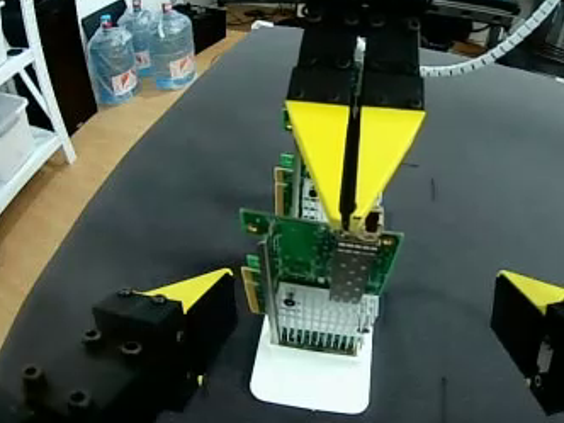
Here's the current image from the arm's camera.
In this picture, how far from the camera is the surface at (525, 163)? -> 14.8 in
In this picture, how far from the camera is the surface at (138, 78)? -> 78.1 in
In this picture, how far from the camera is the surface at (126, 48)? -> 66.1 in
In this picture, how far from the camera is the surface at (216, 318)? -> 4.1 in
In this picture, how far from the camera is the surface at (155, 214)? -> 13.4 in
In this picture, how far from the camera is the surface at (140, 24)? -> 68.7 in
